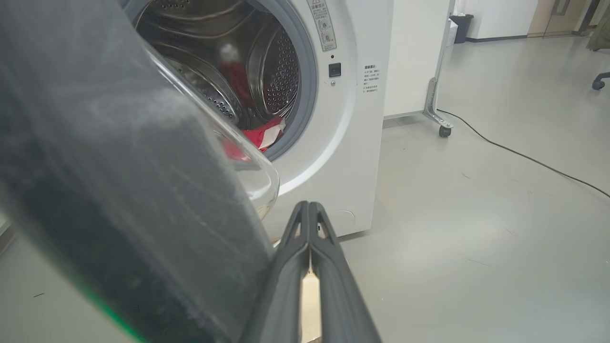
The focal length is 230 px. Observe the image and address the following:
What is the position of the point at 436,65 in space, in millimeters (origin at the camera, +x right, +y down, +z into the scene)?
(553, -490, 964)

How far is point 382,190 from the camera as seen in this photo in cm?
78.5

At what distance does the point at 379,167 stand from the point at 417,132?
32.8 centimetres

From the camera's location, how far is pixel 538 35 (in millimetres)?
2395

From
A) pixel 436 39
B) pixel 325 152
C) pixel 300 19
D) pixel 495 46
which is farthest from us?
pixel 495 46

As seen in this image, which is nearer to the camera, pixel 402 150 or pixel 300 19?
pixel 300 19

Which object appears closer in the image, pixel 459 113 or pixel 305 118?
pixel 305 118

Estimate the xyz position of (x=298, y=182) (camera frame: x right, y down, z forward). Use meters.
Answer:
(-0.014, 0.000, 0.454)

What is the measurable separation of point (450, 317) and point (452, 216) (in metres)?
0.297

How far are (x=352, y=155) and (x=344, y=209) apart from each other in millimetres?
153

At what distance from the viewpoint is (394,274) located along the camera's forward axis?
1.829ft

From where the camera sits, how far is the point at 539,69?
1.621 metres

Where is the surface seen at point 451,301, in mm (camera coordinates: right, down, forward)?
(315, 258, 492)

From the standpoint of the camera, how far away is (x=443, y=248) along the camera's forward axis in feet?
1.940

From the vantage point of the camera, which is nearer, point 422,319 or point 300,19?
point 300,19

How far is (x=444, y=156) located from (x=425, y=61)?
1.334ft

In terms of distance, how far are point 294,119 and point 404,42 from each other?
784 millimetres

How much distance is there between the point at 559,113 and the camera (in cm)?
108.5

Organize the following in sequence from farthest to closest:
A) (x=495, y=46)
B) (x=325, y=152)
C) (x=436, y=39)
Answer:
(x=495, y=46)
(x=436, y=39)
(x=325, y=152)

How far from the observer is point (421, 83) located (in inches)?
40.17

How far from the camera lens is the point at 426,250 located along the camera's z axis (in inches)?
23.34

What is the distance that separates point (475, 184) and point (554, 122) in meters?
0.697

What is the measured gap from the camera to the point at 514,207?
66.1 centimetres
